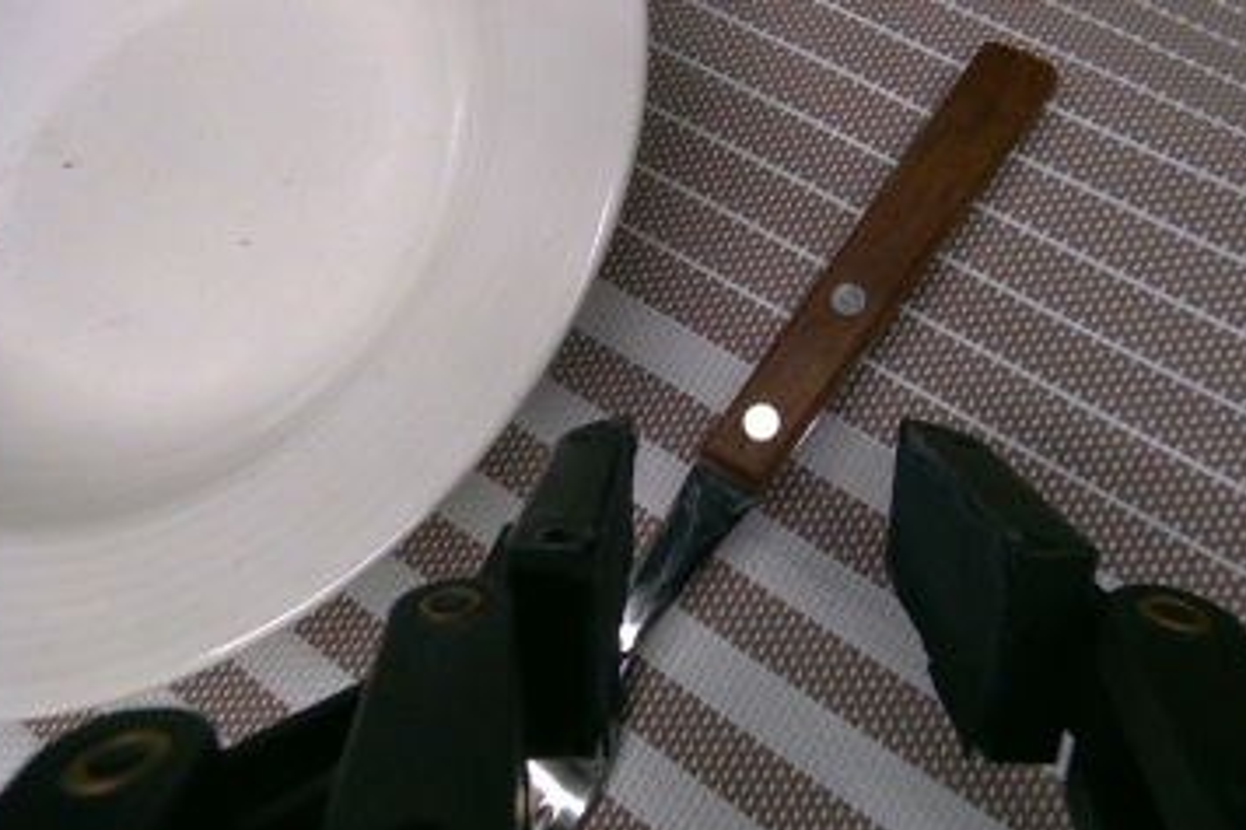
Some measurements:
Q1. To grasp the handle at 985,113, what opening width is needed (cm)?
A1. About 1.5 cm.

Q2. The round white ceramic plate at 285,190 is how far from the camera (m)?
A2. Maybe 0.164 m.

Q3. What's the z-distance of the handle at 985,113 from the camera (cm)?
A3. It's 14.6 cm away.

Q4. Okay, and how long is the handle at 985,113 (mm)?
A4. 100 mm, roughly.

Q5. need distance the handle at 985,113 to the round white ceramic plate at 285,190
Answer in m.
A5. Just about 0.146 m.

